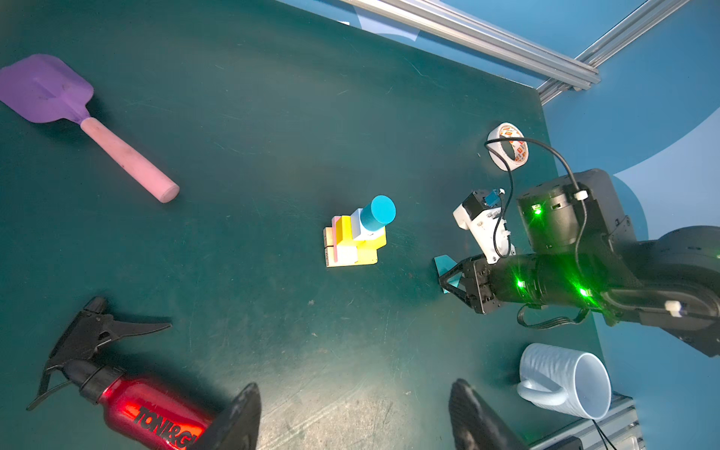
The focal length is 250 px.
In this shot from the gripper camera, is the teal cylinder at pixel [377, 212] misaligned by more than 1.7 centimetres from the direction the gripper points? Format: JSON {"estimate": true}
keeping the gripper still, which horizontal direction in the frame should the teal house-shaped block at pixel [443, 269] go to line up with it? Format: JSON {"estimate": "left"}
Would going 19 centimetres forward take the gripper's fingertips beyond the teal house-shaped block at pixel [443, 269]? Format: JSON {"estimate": false}
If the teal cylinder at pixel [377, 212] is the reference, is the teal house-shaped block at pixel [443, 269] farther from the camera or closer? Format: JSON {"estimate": "farther"}
